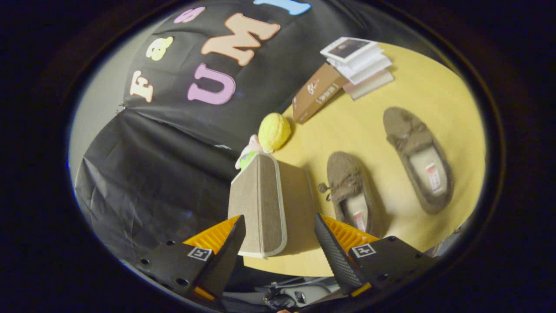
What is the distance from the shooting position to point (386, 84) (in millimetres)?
271

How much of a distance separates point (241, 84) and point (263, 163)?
717mm

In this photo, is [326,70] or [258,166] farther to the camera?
[326,70]

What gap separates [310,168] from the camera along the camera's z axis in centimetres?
42.4

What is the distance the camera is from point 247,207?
0.279 meters

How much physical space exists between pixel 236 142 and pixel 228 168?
0.252 metres

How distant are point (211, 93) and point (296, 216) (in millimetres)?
943

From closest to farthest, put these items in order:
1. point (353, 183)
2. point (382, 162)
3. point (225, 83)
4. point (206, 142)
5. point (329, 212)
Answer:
point (353, 183) < point (382, 162) < point (329, 212) < point (225, 83) < point (206, 142)

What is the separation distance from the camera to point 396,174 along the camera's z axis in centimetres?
21.2

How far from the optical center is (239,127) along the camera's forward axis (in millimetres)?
1006

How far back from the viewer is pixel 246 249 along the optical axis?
0.221 meters

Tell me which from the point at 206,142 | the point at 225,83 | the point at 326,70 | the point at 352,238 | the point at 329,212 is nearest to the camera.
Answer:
the point at 352,238

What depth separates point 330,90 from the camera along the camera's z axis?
38.5cm

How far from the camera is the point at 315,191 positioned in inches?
14.50

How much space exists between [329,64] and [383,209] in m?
0.579

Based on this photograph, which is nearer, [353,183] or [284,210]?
[353,183]

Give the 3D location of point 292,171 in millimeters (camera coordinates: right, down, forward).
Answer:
(30, 27, 371)

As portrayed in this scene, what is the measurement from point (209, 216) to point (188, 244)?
0.838 meters

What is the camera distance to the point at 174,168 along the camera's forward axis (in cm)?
77.3

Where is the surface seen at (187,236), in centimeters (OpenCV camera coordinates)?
(-51.2, 46.7, 54.5)

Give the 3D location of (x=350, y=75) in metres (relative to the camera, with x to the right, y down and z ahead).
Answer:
(0.198, -0.283, 0.300)

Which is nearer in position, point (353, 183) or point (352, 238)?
point (352, 238)

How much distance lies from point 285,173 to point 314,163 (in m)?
0.116
